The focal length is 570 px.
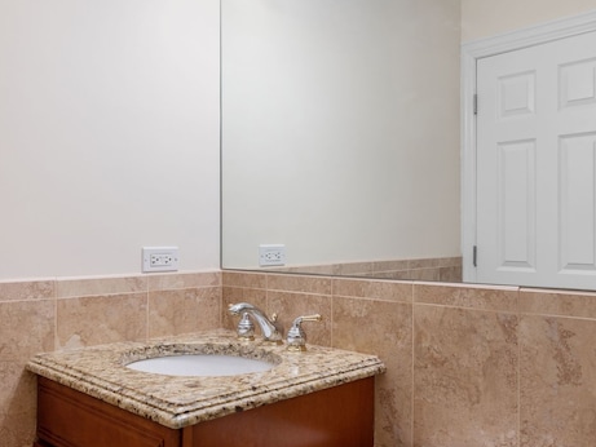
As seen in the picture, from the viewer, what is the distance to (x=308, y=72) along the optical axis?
83.1 inches

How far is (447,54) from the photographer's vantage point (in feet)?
5.56

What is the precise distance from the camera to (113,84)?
5.93 feet

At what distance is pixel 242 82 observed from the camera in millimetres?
2118

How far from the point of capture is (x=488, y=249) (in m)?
1.47

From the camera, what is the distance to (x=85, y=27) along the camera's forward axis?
175cm

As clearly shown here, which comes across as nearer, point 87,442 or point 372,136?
point 87,442

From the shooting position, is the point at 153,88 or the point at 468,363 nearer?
the point at 468,363

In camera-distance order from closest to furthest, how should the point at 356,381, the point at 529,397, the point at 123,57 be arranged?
the point at 529,397 < the point at 356,381 < the point at 123,57

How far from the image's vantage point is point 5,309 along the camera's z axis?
1587 mm

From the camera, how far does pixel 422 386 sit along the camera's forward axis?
4.82 ft

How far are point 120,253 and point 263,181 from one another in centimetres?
57

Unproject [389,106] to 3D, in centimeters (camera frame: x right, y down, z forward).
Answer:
(31, -40, 193)

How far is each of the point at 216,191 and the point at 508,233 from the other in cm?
107

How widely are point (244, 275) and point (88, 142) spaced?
2.18ft

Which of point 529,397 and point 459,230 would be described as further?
point 459,230

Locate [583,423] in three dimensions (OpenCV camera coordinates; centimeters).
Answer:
(60, 42, 118)

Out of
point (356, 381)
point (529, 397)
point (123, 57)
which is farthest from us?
point (123, 57)

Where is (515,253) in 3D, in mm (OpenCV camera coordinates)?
(551, 77, 1426)

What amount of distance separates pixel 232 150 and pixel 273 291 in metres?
0.56

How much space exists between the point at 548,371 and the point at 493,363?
131 millimetres

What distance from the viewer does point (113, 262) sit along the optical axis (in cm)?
181

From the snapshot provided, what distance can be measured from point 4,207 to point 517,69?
1.43 metres
